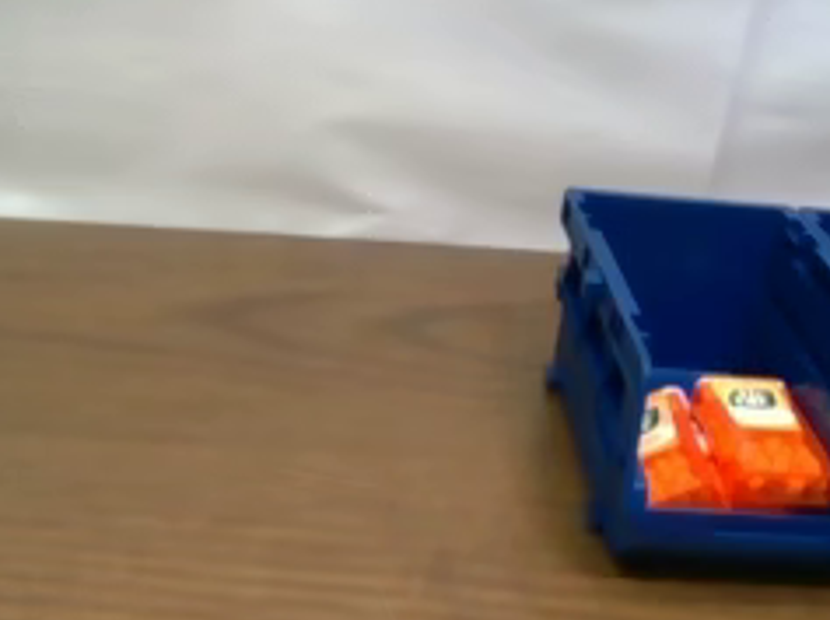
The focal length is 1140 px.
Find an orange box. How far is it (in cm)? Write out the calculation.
Position in the image: (779, 474)
Edge pixels: (715, 462), (807, 427)
Size in pixels = √((807 - 715)² + (462 - 427)²) = 98 px
True size ≈ 3.6 cm
Depth = focal length · true size / size in pixels = 1140 · 3.6 / 98 = 41.9 cm
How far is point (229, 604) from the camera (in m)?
0.364
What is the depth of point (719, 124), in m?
0.570
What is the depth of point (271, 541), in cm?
39.2
